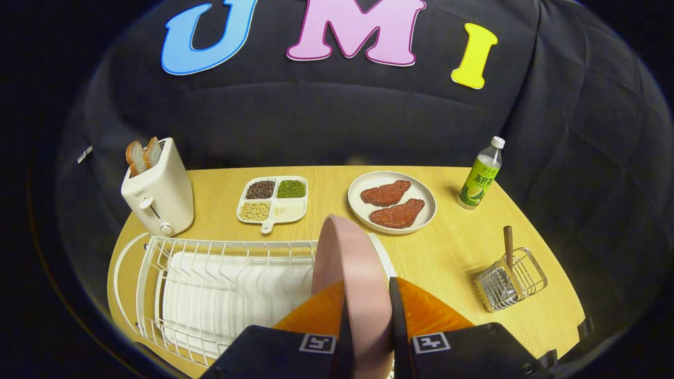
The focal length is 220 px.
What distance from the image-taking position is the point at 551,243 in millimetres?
563

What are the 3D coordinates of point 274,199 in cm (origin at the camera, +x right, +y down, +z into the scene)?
(-13.6, 2.4, 45.1)

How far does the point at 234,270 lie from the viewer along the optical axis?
12.63 inches

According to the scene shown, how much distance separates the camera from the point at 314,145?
1.999ft

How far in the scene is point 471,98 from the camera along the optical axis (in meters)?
0.572

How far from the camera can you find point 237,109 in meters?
0.494

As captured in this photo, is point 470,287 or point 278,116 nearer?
point 470,287

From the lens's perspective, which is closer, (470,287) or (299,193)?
(470,287)

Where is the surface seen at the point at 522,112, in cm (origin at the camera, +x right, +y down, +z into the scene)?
(76.5, -39.2, 60.0)

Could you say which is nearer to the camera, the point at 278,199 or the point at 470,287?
the point at 470,287

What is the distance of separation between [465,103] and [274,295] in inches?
31.76

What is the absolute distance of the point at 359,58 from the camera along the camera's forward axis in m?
0.448

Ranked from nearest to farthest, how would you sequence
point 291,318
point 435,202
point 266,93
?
point 291,318 → point 435,202 → point 266,93

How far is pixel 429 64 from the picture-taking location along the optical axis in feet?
1.565

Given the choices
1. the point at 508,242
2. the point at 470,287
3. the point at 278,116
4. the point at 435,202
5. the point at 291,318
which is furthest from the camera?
the point at 278,116

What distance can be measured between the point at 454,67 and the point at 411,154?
377mm

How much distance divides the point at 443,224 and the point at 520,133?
700 millimetres

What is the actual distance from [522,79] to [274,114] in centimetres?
96.7

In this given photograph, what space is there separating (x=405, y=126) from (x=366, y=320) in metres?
0.632

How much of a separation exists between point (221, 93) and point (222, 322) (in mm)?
569

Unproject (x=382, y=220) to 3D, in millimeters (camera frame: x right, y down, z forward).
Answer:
(88, 69, 411)

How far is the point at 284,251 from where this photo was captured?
1.178ft

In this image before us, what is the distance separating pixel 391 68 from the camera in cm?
47.8
